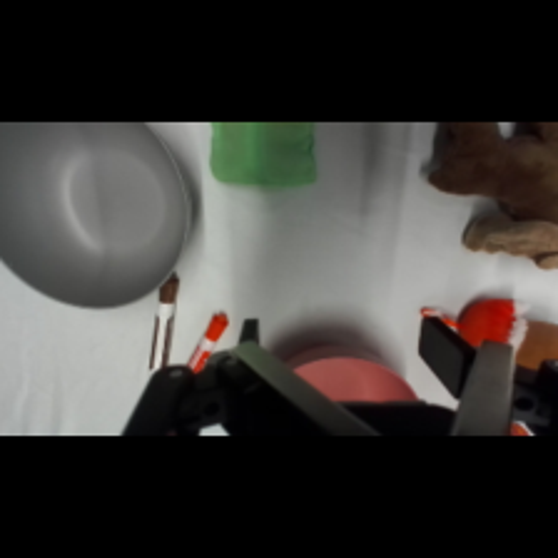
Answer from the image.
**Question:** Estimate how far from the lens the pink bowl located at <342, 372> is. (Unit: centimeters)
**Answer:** 35 centimeters

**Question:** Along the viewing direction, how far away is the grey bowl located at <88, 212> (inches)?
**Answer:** 12 inches

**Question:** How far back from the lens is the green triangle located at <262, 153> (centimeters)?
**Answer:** 24 centimeters

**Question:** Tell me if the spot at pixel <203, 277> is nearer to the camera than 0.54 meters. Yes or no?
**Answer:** yes

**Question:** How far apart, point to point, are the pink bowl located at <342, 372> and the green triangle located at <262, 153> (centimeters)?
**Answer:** 25 centimeters

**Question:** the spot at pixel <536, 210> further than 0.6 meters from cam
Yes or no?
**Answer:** no

